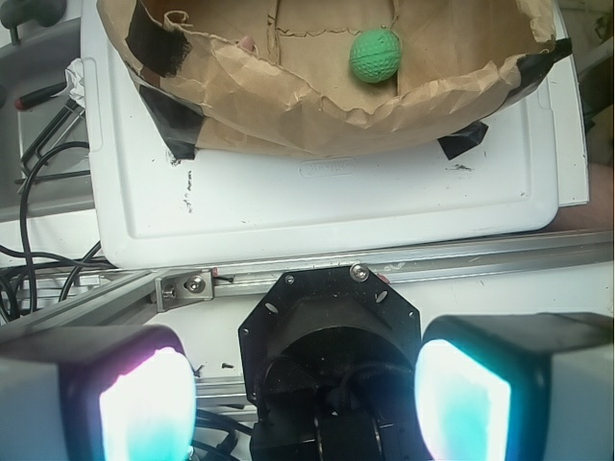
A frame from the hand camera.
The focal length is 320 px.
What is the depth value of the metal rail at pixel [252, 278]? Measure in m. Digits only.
0.306
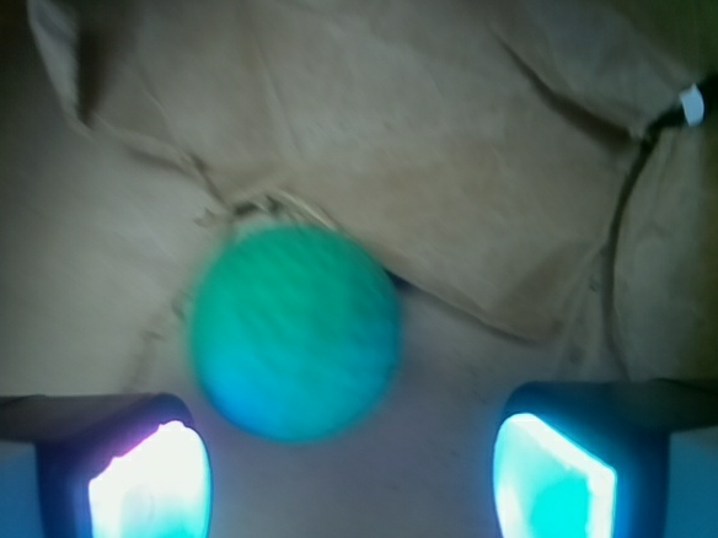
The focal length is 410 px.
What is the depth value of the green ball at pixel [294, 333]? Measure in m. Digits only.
0.061
